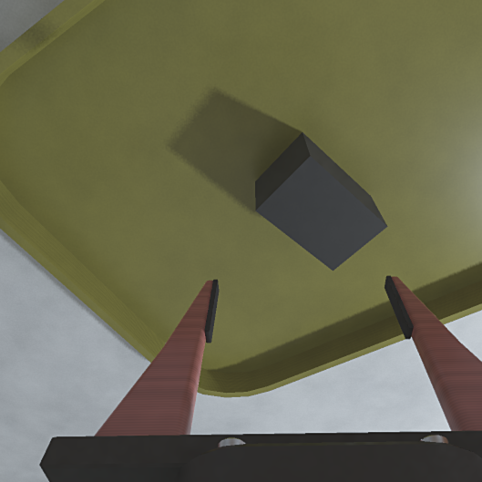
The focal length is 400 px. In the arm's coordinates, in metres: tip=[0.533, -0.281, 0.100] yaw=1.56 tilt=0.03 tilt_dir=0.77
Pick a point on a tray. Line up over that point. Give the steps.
Tray: pixel (217, 97)
Going straight down, the gripper lands at: (287, 196)
Gap right in the picture ≈ -0.030 m
Gap up in the picture ≈ 0.036 m
Picture right, in the arm's axes = (cos(yaw), sin(yaw)) = (cos(1.56), sin(1.56)) = (0.011, 1.000)
Picture up, in the arm's axes = (-sin(yaw), cos(yaw)) = (-1.000, 0.011)
Move = gap right × picture right + gap up × picture up = -0.030 × (0.011, 1.000) + 0.036 × (-1.000, 0.011) = (-0.036, -0.030) m
Target = tip + move = (0.533, -0.281) + (-0.036, -0.030) = (0.497, -0.311) m
Distance to move = √((-0.036)² + (-0.030)²) = 0.047 m
Lined up before the move (within 0.02 m)? 0.047 ≥ 0.02, so no
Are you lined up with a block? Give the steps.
Block: pixel (317, 203)
Going straight down, the gripper lands at: (287, 196)
Gap right in the picture ≈ 0.014 m
Gap up in the picture ≈ -0.005 m
Picture right, in the arm's axes = (cos(yaw), sin(yaw)) = (cos(1.56), sin(1.56)) = (0.011, 1.000)
Picture up, in the arm's axes = (-sin(yaw), cos(yaw)) = (-1.000, 0.011)
Move = gap right × picture right + gap up × picture up = 0.014 × (0.011, 1.000) + (-0.005) × (-1.000, 0.011) = (0.005, 0.014) m
Target = tip + move = (0.533, -0.281) + (0.005, 0.014) = (0.538, -0.267) m
Distance to move = √(0.005² + 0.014²) = 0.015 m
Lined up (within 0.02 m)? 0.015 < 0.02, so yes
